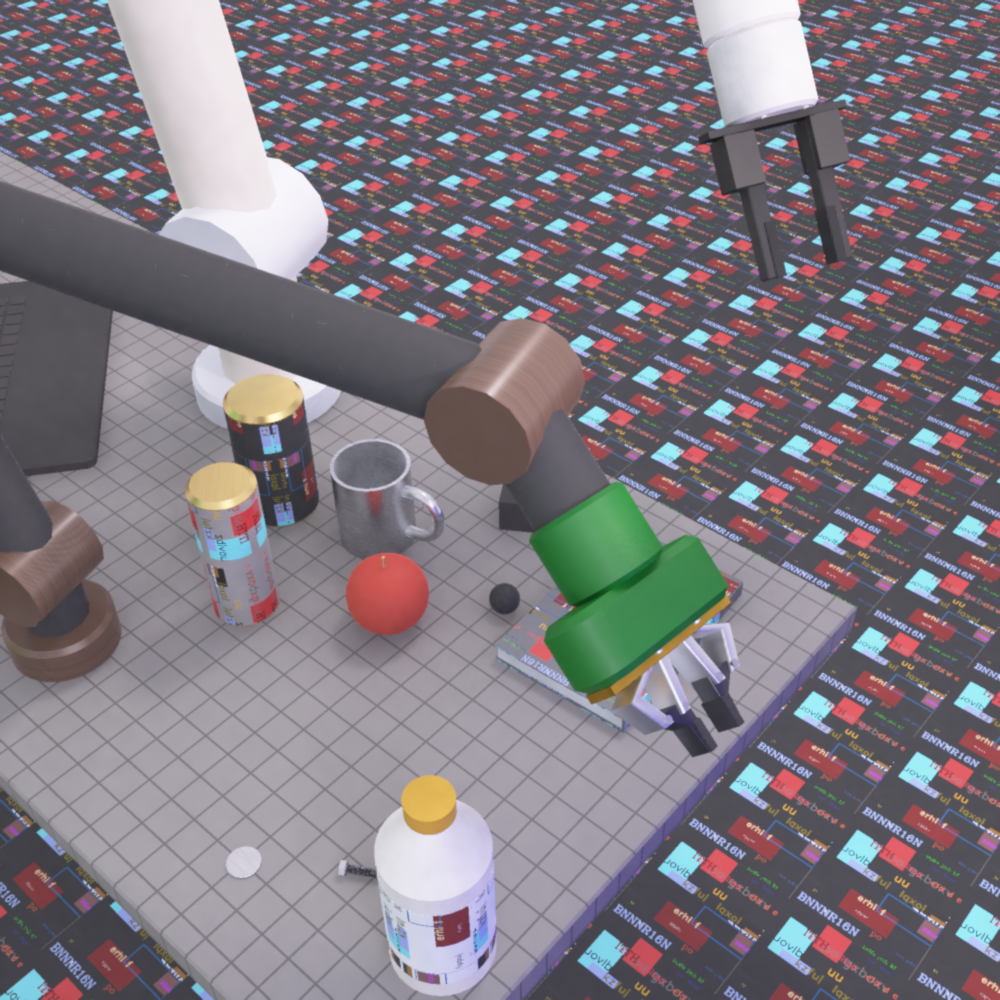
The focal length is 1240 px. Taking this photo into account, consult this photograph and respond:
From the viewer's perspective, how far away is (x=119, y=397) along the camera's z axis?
1.225 meters

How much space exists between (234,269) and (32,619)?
0.358 metres

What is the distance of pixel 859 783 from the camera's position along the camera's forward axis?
1613 mm

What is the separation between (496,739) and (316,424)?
16.16 inches

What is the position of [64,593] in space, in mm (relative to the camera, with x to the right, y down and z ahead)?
(-321, 69, 916)

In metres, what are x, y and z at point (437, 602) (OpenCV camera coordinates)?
(-0.051, 0.083, 1.012)

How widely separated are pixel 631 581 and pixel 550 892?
10.45 inches

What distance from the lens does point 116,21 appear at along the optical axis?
975mm

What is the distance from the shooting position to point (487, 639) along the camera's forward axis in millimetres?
981

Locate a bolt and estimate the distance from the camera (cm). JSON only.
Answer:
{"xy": [355, 870], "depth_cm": 82.4}

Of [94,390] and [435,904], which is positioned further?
[94,390]

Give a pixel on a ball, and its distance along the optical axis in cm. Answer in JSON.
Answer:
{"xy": [504, 598], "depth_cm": 98.3}

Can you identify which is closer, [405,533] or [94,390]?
[405,533]

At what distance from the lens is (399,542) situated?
1045 mm

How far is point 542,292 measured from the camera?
249.1 cm

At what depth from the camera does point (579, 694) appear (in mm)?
919

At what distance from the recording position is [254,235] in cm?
105.3

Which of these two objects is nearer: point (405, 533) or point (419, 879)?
point (419, 879)

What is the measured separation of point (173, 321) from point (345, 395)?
1.709 ft
